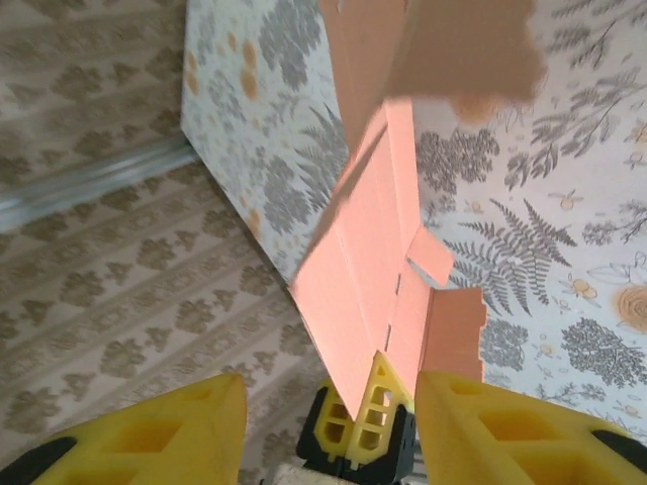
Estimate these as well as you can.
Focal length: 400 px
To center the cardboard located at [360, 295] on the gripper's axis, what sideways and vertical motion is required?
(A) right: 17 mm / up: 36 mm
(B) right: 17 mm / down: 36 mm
(B) right: 17 mm / down: 36 mm

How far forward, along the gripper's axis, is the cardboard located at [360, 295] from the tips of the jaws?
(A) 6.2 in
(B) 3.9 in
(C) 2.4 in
(B) 3.9 in

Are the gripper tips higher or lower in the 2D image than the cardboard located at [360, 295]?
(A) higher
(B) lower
(B) lower

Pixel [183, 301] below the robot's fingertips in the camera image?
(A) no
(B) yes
(A) no

